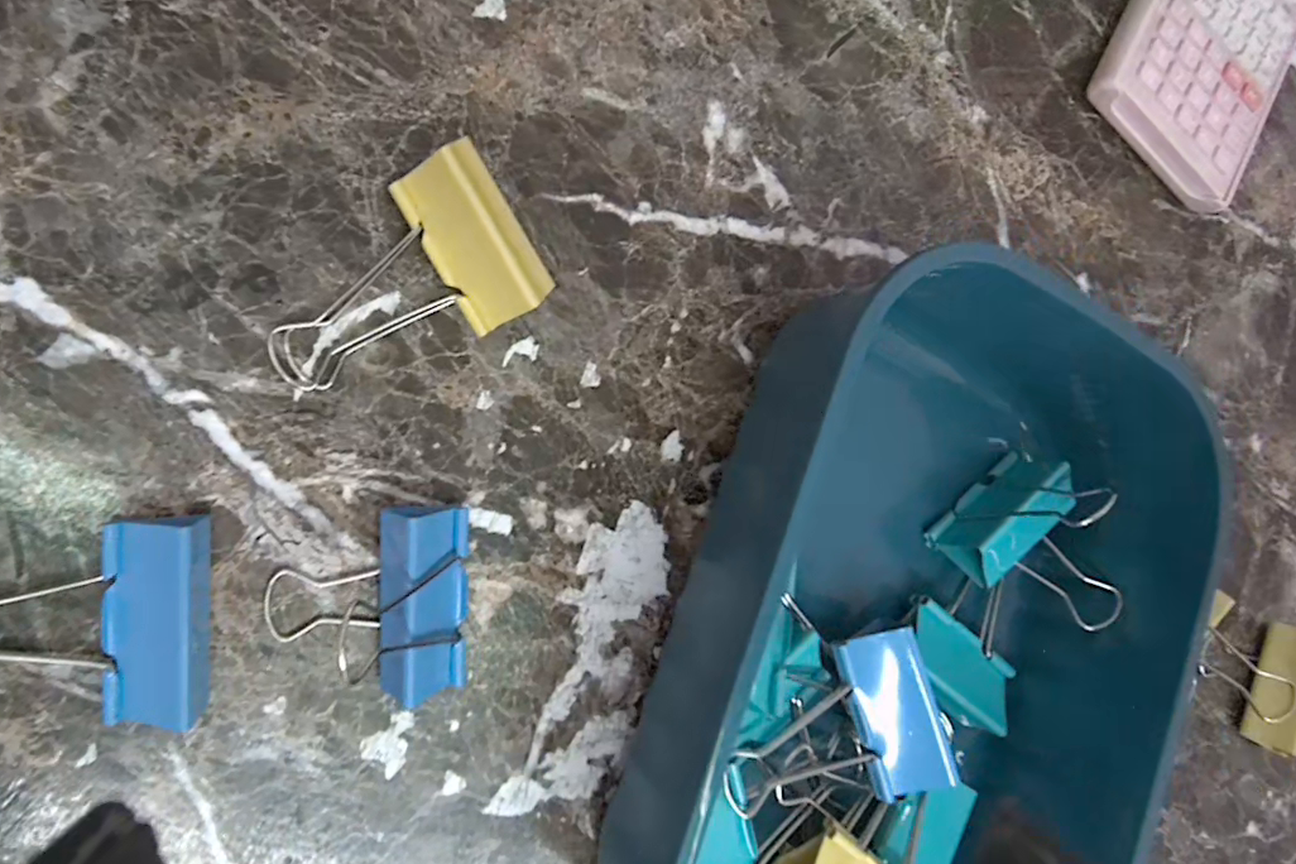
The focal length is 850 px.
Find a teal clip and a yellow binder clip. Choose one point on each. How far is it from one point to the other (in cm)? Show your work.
Teal clip: at (1009, 510), depth ~ 30.6 cm
Yellow binder clip: at (454, 205), depth ~ 24.5 cm
Difference across the image ~ 21.4 cm
Depth difference = 30.6 - 24.5 = 6.1 cm
Straight-line distance = sqrt(difference across the image**2 + depth difference**2) = sqrt(21.4**2 + 6.1**2) = 22.3 cm
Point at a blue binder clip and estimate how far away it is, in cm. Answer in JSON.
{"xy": [159, 564], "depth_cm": 22.4}
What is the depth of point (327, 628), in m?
0.252
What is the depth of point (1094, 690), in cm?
29.7
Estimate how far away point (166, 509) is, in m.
0.237
